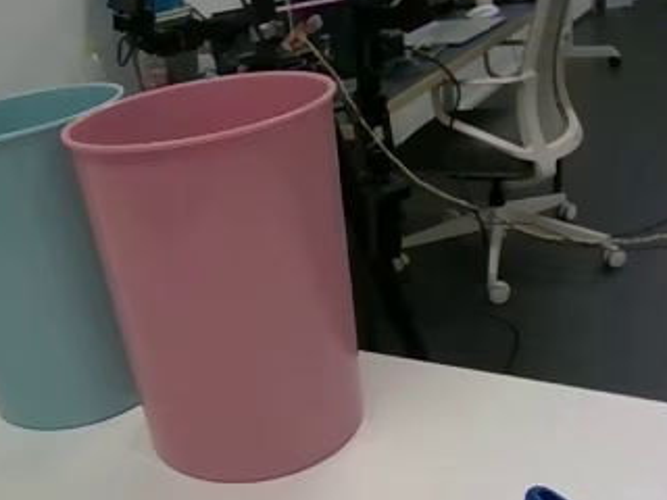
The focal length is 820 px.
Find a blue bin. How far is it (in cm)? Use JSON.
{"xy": [26, 253], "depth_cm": 54.5}
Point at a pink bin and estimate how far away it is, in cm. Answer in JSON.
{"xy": [226, 276], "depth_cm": 44.7}
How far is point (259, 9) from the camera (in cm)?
104.5
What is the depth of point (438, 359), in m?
2.143
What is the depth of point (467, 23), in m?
2.499
